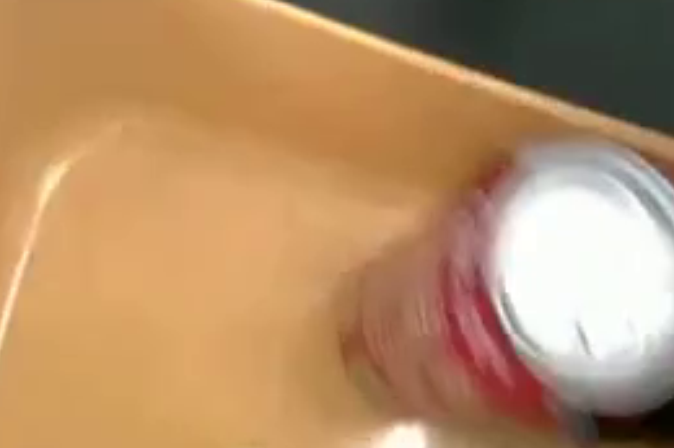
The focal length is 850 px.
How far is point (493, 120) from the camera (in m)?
0.242
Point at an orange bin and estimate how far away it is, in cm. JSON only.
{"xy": [164, 146], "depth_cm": 26.5}
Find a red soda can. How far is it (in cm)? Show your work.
Pixel: (522, 319)
Endpoints: (528, 148), (528, 423)
Apparent size = 423 - 148 = 275 px
Actual size: about 5.7 cm
Depth = focal length * actual size / apparent size = 850 * 5.7 / 275 = 17.6 cm
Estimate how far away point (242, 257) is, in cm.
27.5
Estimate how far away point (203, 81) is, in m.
0.239
